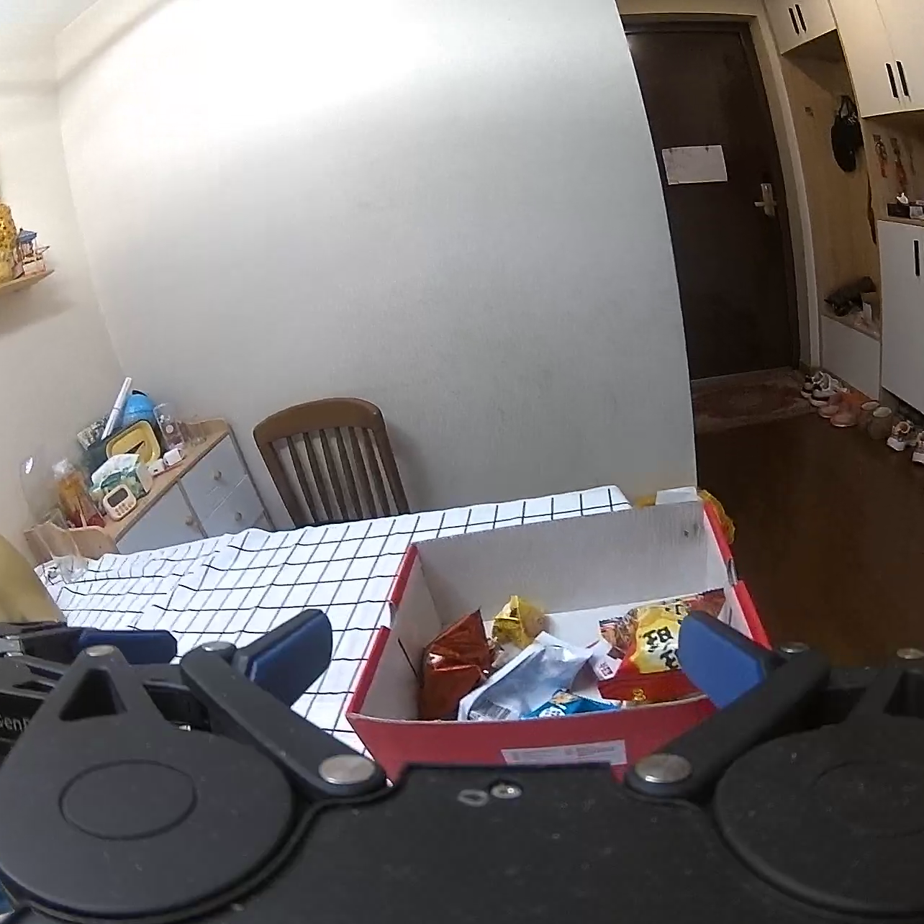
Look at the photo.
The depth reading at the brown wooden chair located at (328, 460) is 1.432 meters.
